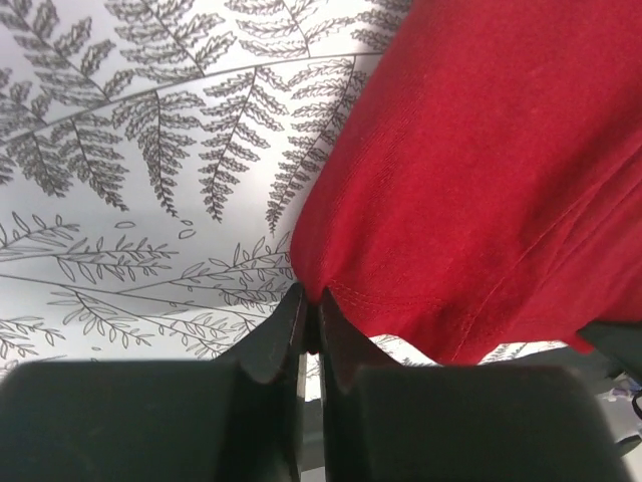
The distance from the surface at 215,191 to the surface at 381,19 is 6.0 centimeters.
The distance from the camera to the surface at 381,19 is 9.0 centimeters.
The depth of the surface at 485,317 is 16.3 centimeters.
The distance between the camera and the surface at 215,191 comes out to 10.9 centimeters.
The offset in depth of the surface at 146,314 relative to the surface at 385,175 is 2.6 centimeters.
